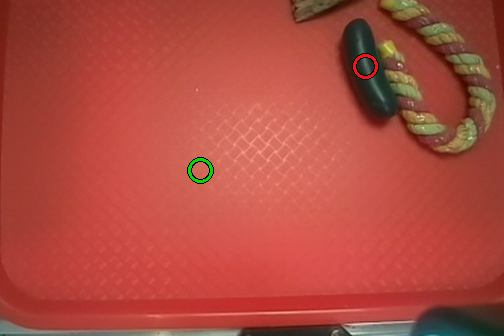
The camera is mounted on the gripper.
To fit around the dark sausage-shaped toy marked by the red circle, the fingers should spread 2 centimetres.
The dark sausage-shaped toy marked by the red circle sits 28 centimetres from the camera.
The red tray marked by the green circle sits 29 centimetres from the camera.
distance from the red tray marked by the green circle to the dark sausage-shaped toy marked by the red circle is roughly 14 centimetres
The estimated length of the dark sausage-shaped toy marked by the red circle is 7 centimetres.
